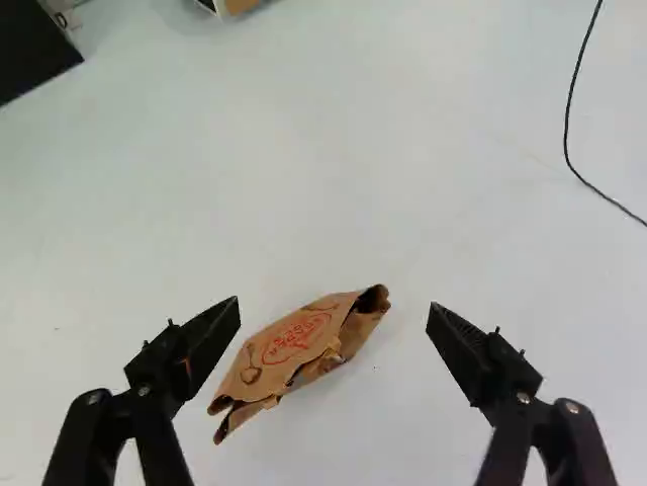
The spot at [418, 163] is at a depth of 102 cm.
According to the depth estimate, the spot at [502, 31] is 133 cm from the camera.
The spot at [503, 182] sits 101 cm from the camera.
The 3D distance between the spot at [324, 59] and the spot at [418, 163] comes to 71 cm.
